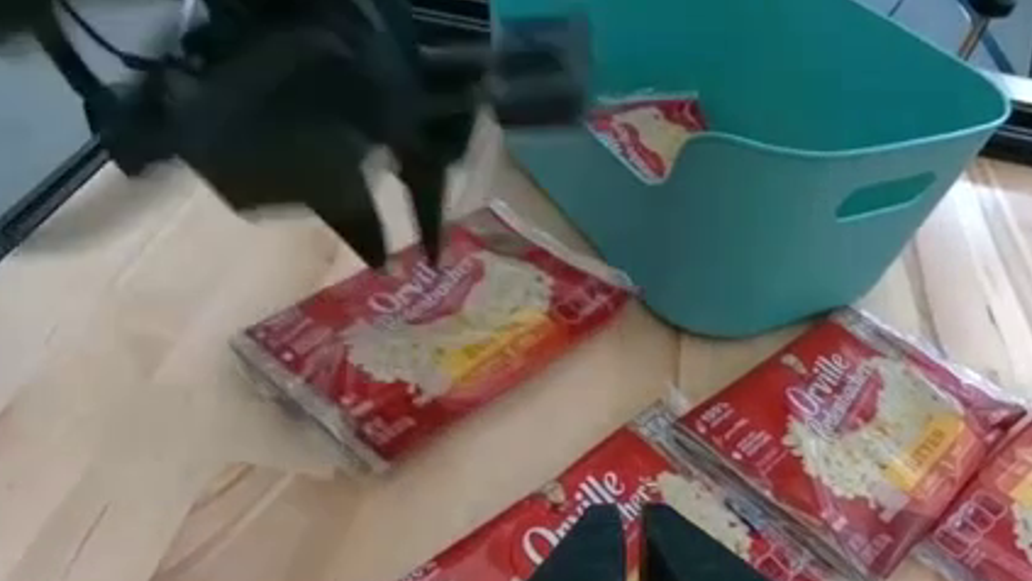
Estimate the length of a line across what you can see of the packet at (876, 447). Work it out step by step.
True span ≈ 10.2 cm
Endpoints: (766, 359), (947, 504)
Apparent span = sqrt((947 - 766)^2 + (504 - 359)^2) = 232 px
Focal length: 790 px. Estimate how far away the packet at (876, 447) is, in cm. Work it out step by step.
Depth = focal length * true span / apparent span = 790 * 10.2 / 232 = 34.7 cm
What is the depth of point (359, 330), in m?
0.37
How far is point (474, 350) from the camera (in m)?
0.37
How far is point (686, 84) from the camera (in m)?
0.57
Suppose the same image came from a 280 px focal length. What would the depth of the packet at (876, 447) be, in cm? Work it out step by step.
Depth = focal length * true span / apparent span = 280 * 10.2 / 232 = 12.3 cm
